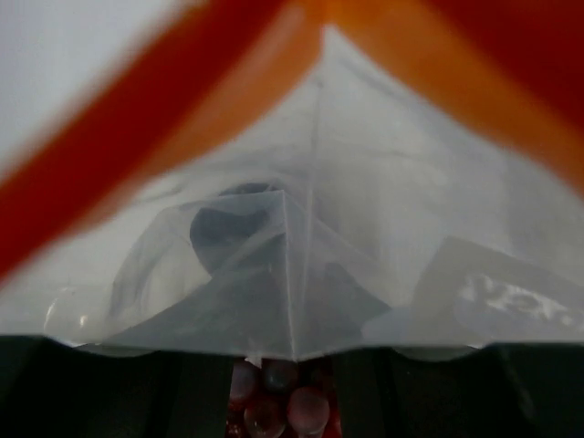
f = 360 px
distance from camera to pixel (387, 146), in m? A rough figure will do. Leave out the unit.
0.20
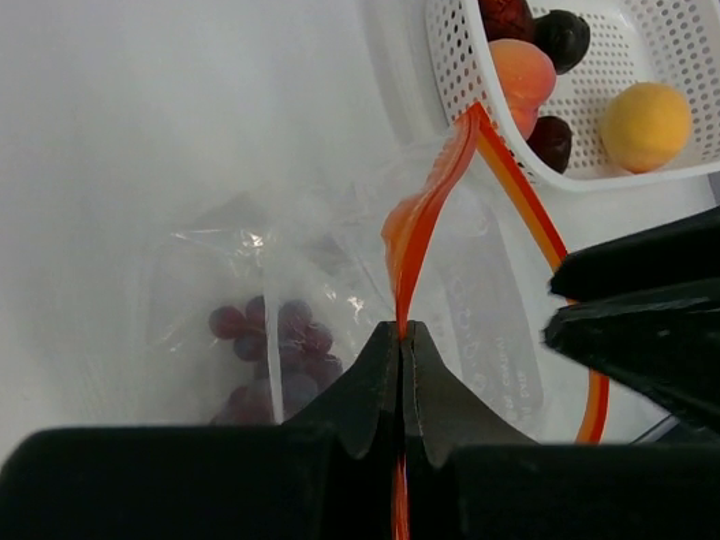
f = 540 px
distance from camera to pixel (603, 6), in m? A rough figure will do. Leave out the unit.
0.56
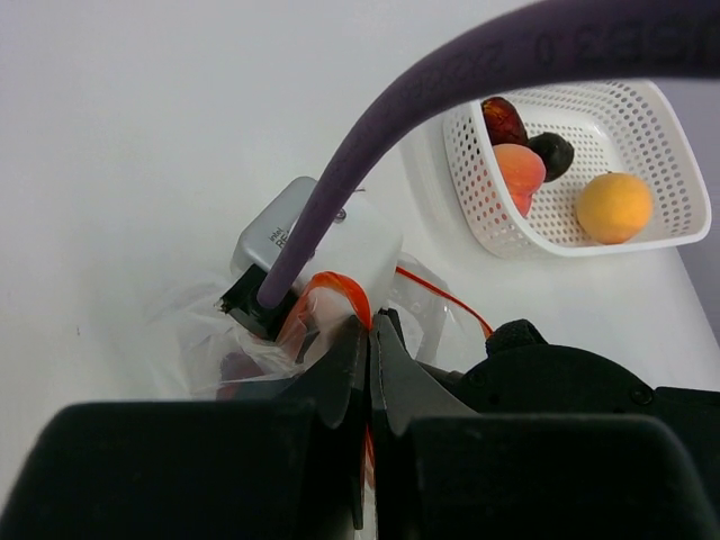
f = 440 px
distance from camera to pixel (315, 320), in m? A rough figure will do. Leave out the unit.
0.13
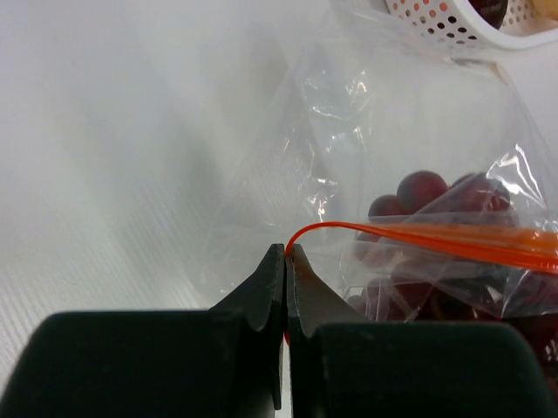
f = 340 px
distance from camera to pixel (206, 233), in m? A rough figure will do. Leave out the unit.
0.26
